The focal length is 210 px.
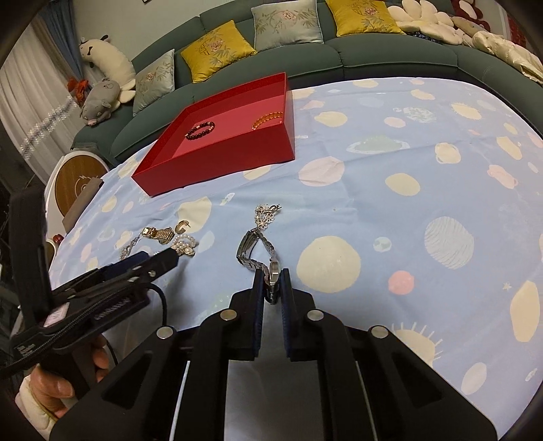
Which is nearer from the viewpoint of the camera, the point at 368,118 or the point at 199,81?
the point at 368,118

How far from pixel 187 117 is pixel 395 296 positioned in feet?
1.614

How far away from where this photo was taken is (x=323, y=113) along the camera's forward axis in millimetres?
278

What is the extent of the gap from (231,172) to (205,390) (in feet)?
0.786

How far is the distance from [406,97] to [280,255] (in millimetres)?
332

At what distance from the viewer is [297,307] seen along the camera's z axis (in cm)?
8.2

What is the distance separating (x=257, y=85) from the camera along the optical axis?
359 millimetres

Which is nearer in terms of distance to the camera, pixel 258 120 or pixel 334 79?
pixel 258 120

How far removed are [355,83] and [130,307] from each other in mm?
472

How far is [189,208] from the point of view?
0.766 feet

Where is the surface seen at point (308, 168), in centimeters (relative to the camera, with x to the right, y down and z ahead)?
(3.9, -5.5, 21.5)

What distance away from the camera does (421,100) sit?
23.7cm

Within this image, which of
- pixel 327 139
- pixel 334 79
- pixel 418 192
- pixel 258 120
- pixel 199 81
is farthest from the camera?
pixel 199 81

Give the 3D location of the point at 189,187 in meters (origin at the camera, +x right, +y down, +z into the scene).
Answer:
(-0.113, -0.045, 0.270)

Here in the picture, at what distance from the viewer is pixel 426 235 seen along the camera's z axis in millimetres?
130

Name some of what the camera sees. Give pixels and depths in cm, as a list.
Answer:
- silver watch (256, 251): 17.5 cm
- silver flower earring (266, 214): 19.4 cm
- blue spotted cloth (407, 204): 15.2 cm

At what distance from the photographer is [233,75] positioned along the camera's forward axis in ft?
2.608

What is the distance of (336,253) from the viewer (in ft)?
0.492
